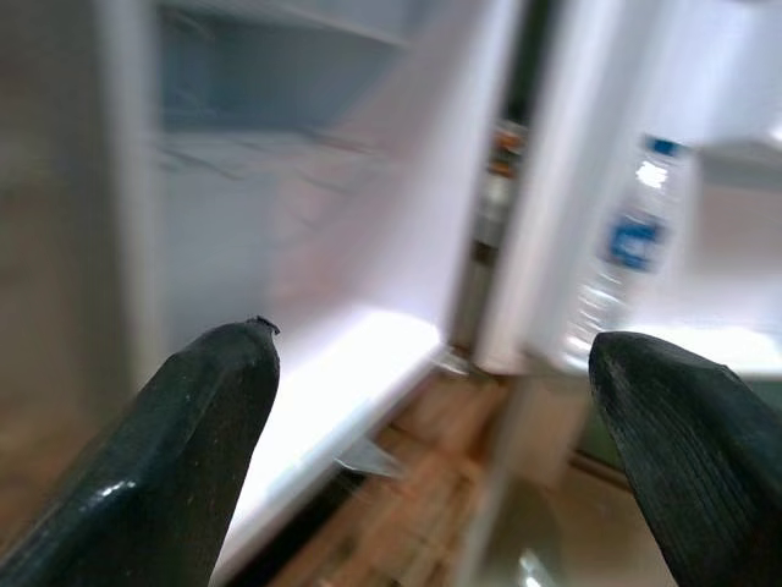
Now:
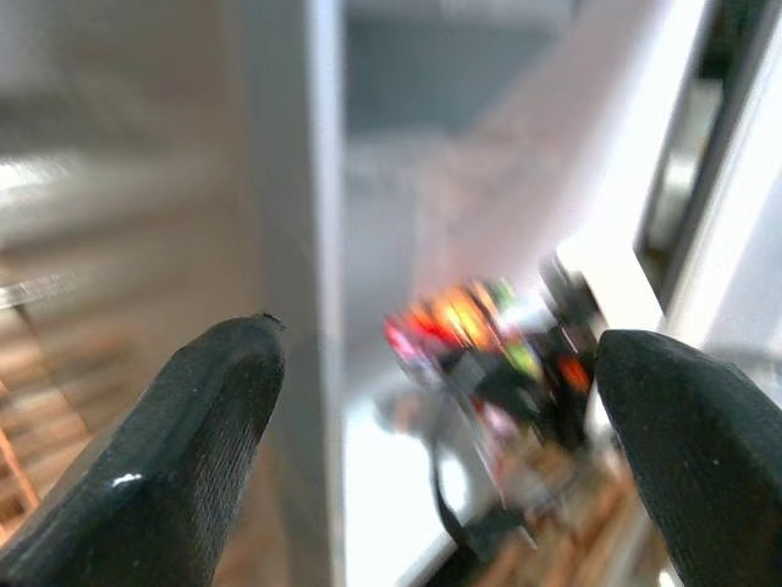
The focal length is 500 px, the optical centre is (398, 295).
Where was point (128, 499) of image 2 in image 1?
on the gripper
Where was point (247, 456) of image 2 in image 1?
on the gripper
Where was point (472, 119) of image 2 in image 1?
[326, 127]
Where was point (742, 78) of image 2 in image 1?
[541, 107]
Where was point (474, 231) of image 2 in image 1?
[329, 234]
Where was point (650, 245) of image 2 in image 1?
[479, 247]
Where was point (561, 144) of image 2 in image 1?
[404, 155]
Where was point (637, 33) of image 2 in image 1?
[462, 62]
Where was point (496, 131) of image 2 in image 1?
[348, 140]
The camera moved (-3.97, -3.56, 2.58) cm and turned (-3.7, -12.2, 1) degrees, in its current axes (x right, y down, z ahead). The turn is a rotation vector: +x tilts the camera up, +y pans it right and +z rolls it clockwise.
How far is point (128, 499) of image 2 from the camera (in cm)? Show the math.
In image 1: it moves with the camera, so can't triangulate
Depth ≈ 5.5 cm
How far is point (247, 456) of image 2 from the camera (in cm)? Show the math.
In image 1: it moves with the camera, so can't triangulate
Depth ≈ 8.3 cm
